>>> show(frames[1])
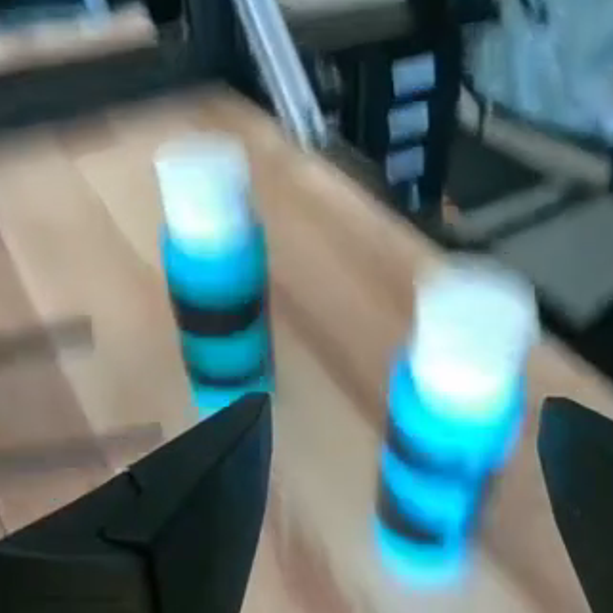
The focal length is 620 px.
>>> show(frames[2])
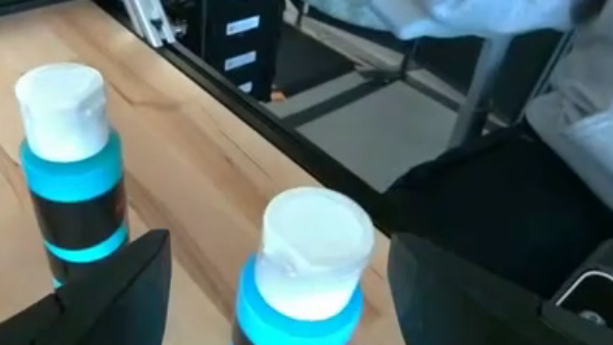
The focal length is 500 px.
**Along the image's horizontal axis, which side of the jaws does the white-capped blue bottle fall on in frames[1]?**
right

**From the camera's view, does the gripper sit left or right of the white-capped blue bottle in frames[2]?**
right

